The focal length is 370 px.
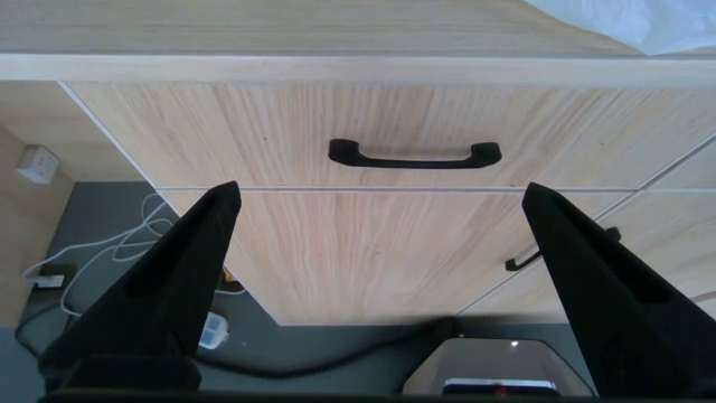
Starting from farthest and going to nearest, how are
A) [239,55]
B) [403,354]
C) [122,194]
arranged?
[122,194]
[403,354]
[239,55]

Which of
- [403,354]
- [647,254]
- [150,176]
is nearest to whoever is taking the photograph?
[150,176]

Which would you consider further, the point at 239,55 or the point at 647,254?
the point at 647,254

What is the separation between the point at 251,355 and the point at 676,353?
96.2cm

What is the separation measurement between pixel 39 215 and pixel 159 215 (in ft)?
0.94

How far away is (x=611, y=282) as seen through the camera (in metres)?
0.09

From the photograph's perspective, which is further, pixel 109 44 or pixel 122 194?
pixel 122 194

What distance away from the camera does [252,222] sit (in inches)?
14.95

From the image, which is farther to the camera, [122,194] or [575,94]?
[122,194]

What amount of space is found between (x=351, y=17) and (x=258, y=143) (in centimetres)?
10.7

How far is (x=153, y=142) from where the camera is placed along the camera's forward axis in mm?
262

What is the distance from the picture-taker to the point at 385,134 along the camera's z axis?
0.26 meters

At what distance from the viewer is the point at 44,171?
95.1 centimetres

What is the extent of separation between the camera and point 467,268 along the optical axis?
536mm

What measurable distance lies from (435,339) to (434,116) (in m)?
0.82

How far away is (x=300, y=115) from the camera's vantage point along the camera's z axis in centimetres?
24.0

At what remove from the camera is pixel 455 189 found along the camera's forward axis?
13.02 inches

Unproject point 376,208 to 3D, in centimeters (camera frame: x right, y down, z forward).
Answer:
(1.6, 0.2, 36.1)

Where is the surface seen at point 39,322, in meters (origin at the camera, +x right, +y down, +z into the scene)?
(-0.802, 0.289, 0.915)

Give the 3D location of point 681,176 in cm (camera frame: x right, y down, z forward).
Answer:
(28.0, -2.7, 32.0)

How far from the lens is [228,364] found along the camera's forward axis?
0.90 metres

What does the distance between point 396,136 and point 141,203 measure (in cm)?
102.6

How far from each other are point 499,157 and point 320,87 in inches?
5.52
